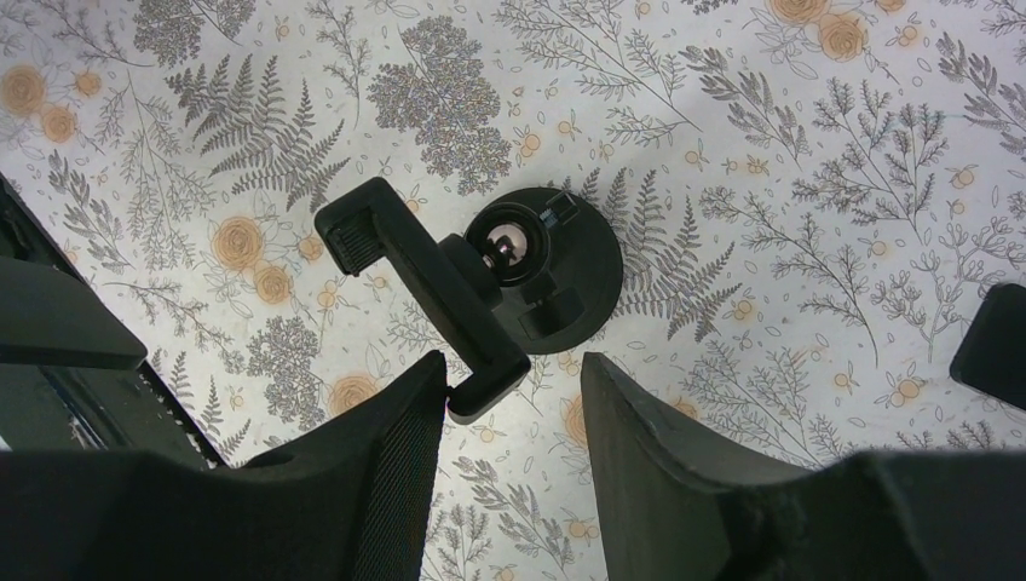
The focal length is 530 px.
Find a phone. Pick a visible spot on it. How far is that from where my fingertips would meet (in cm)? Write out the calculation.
Where the fingertips would meet: pixel (515, 361), depth ~ 14.9 cm
Phone: pixel (989, 363), depth ~ 32.8 cm
Forward = object depth - fingertip depth = 32.8 - 14.9 = 17.9 cm
Right of the fingertips ~ 29.9 cm
Down from the fingertips ~ 2.4 cm
Straight-line distance = sqrt(forward**2 + right**2 + down**2) = sqrt(17.9**2 + 29.9**2 + 2.4**2) = 34.9 cm
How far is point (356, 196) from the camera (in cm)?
15.1
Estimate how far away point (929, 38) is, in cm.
33.7
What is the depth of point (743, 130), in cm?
34.9
